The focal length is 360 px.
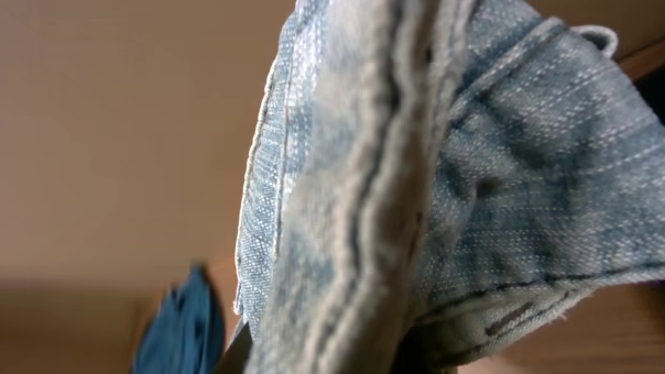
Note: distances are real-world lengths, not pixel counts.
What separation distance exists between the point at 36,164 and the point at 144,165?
0.101 metres

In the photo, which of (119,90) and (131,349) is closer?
(119,90)

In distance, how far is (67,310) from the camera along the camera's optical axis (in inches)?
31.27

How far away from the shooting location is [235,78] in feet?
0.919

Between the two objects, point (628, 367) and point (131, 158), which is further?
point (131, 158)

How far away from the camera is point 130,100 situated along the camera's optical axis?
289 millimetres

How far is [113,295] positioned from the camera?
860 millimetres

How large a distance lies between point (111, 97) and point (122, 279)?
0.604 metres

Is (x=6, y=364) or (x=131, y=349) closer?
(x=6, y=364)

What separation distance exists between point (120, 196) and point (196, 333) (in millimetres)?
312

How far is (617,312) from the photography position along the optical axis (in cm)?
25.4

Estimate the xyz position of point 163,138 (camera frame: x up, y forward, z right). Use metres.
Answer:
(0.047, 0.337, -0.161)

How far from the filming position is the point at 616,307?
0.256 metres

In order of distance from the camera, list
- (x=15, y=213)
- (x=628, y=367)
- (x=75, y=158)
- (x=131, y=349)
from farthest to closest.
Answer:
(x=131, y=349), (x=15, y=213), (x=75, y=158), (x=628, y=367)

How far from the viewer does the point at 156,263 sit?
678mm

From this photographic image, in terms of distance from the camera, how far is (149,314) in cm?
86.2

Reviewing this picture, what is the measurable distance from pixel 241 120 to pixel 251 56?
0.078m

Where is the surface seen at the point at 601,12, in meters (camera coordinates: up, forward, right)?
(0.128, 0.263, 0.197)

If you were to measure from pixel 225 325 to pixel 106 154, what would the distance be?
14.74 inches

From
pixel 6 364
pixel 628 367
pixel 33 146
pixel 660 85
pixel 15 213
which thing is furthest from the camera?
pixel 6 364

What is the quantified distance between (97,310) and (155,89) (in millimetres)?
790

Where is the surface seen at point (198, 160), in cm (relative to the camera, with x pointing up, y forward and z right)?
(2.9, 38.0, -14.3)

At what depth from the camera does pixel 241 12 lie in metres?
0.229
